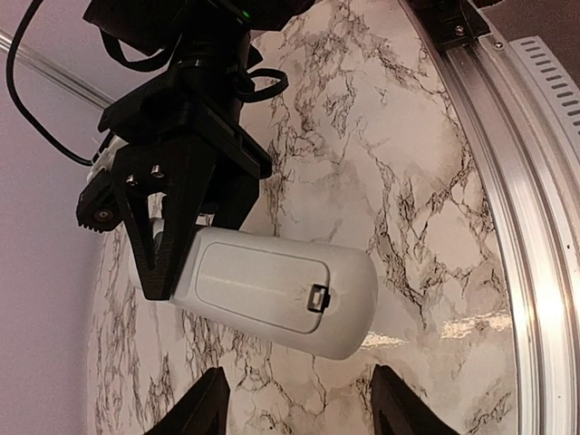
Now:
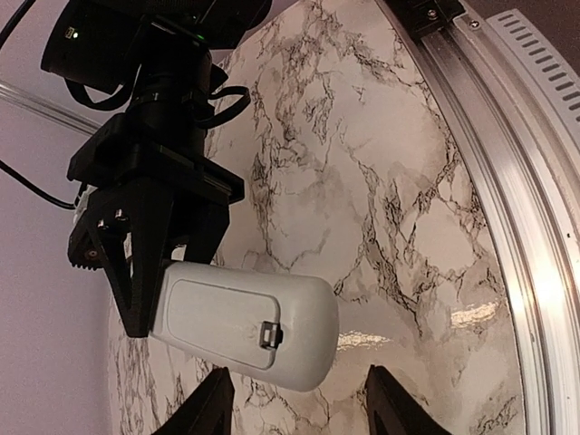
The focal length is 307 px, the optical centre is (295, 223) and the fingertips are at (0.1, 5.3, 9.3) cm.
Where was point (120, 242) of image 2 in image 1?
[144, 202]
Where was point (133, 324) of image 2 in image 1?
[156, 286]
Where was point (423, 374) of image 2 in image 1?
[424, 366]
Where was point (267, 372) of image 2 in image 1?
[309, 335]
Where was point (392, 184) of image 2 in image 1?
[408, 183]
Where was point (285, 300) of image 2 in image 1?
[334, 266]
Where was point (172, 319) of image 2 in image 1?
[202, 282]
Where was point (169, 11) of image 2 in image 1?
out of view
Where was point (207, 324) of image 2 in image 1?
[244, 287]
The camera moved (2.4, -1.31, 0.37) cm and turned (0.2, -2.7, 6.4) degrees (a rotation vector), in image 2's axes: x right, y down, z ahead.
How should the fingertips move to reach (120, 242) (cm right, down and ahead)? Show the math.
Same point in image 1: (144, 202)
Lens distortion: too large to triangulate
Depth ≈ 15.7 cm
Right of the camera ≈ -10.1 cm
Down from the camera ≈ 1.1 cm
Offset = (right, down, depth) − fingertips = (-10.1, 1.1, 15.7) − (0.1, 5.3, 9.3) = (-10.2, -4.2, 6.4) cm
Between the fingers? no
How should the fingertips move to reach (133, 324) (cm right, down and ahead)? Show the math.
Same point in image 1: (156, 286)
Lens distortion: too large to triangulate
Depth ≈ 13.4 cm
Right of the camera ≈ -8.2 cm
Down from the camera ≈ 5.1 cm
Offset = (right, down, depth) − fingertips = (-8.2, 5.1, 13.4) − (0.1, 5.3, 9.3) = (-8.3, -0.2, 4.1) cm
Between the fingers? no
